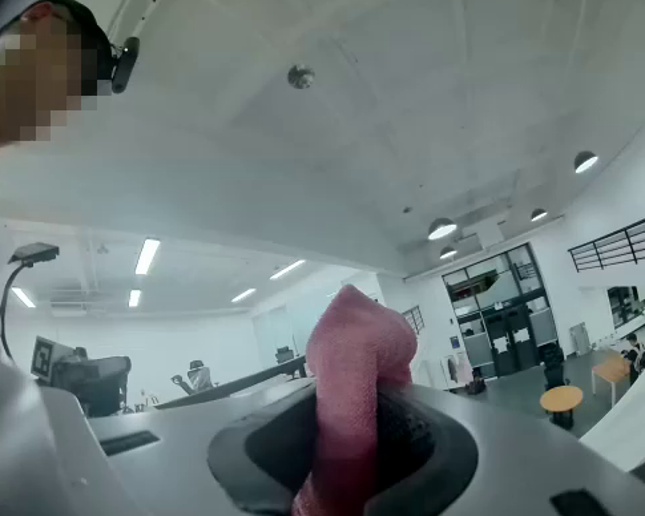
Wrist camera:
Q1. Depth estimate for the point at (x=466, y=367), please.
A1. 218.9 in

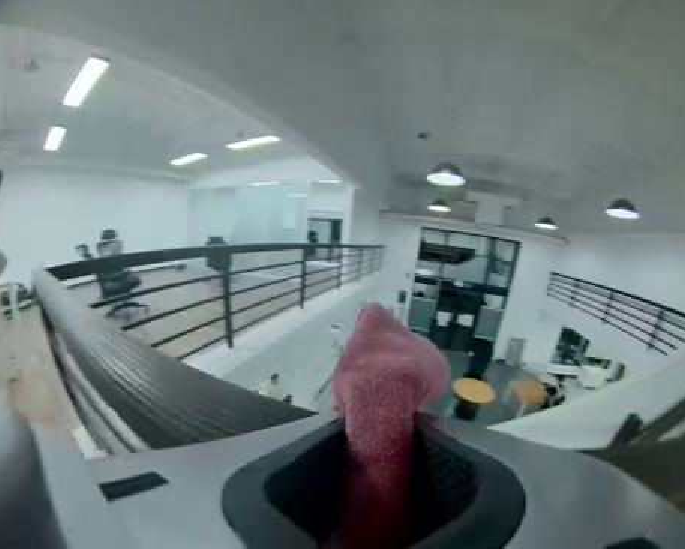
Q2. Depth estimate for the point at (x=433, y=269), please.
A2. 314.3 in

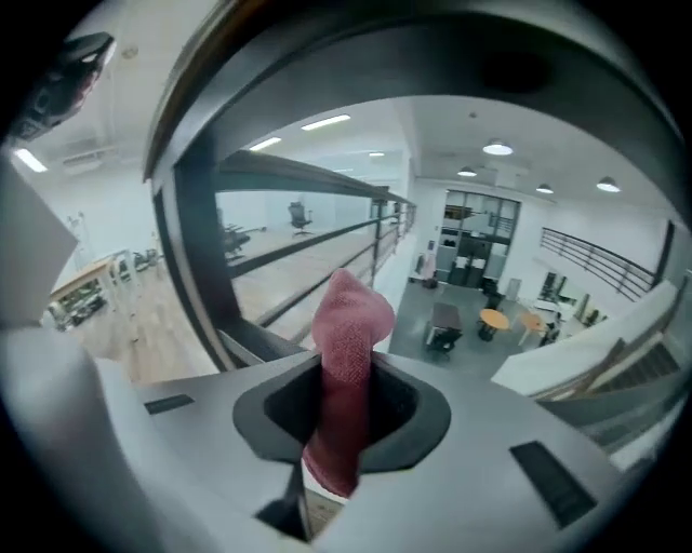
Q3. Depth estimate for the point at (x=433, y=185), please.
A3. 247.6 in

